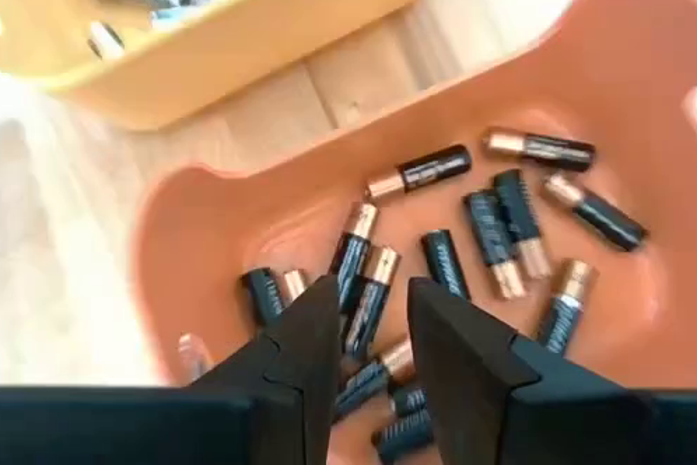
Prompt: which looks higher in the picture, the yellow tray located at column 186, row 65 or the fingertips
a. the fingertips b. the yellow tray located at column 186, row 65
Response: b.

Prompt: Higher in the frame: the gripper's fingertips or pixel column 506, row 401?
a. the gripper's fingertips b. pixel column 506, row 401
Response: a.

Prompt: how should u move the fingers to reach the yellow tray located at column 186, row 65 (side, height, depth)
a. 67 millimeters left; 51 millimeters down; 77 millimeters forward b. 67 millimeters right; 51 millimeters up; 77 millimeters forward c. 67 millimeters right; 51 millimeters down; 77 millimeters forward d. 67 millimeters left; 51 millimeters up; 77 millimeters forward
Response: d.

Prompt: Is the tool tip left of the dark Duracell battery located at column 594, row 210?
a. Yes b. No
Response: a.

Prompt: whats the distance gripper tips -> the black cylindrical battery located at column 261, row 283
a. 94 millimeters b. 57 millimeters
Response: a.

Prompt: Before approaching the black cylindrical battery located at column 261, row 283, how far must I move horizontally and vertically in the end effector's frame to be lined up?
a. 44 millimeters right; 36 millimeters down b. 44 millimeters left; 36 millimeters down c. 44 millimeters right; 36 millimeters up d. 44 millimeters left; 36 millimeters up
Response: b.

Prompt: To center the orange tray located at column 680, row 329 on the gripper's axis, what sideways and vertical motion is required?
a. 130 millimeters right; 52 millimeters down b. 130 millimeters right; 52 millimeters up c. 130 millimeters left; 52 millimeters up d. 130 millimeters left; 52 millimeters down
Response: a.

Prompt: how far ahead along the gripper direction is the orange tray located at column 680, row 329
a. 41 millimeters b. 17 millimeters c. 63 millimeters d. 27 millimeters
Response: c.

